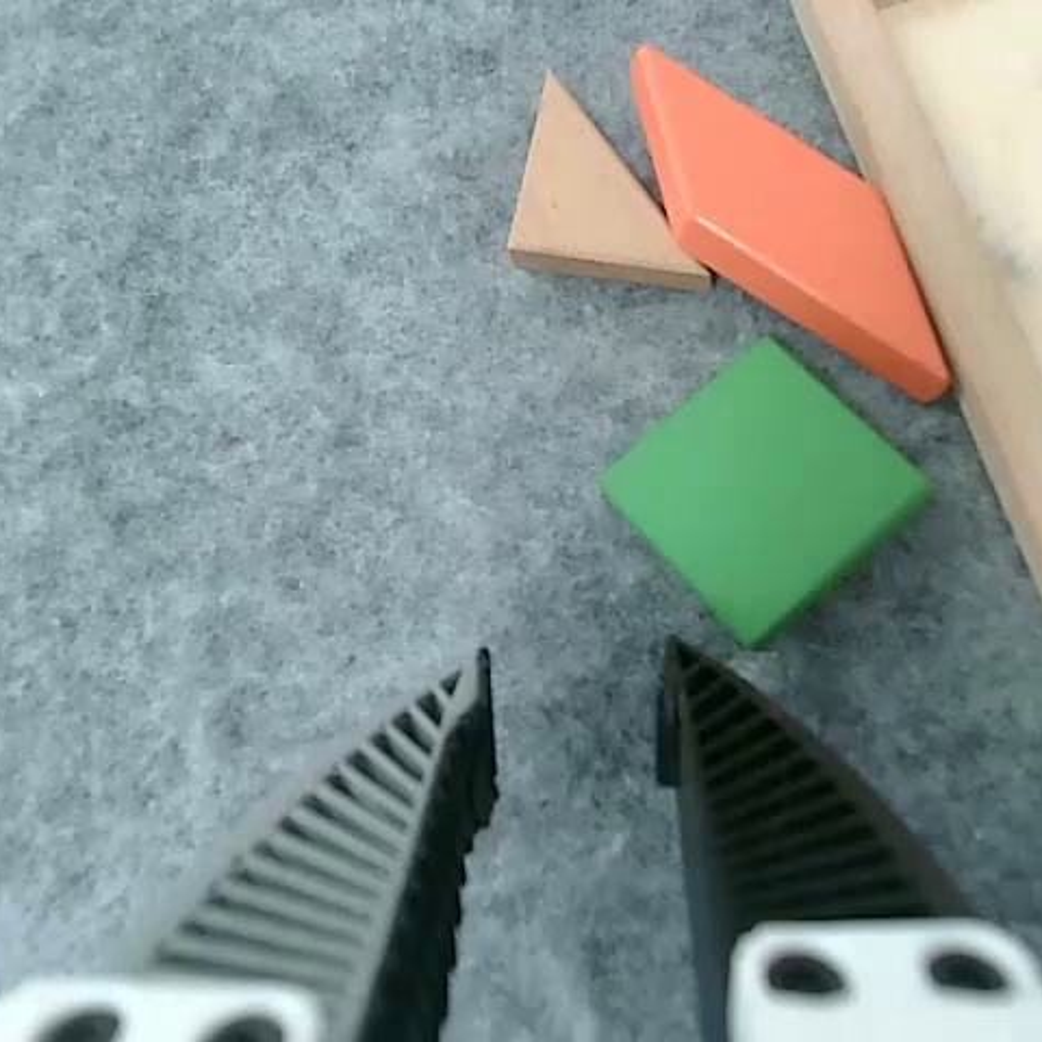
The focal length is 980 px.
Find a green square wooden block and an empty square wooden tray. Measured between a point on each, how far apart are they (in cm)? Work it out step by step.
Green square wooden block: pixel (767, 489), depth ≈ 13.6 cm
Empty square wooden tray: pixel (986, 415), depth ≈ 14.0 cm
Gap across the image ≈ 3.3 cm
Depth gap = 14.0 - 13.6 = 0.4 cm
Distance = √(gap across the image² + depth gap²) = √(3.3² + 0.4²) = 3.3 cm
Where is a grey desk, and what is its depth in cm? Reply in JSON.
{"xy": [163, 435], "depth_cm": 16.6}
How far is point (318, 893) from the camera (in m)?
0.085
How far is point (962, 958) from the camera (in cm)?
7.5
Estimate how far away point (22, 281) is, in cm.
17.6
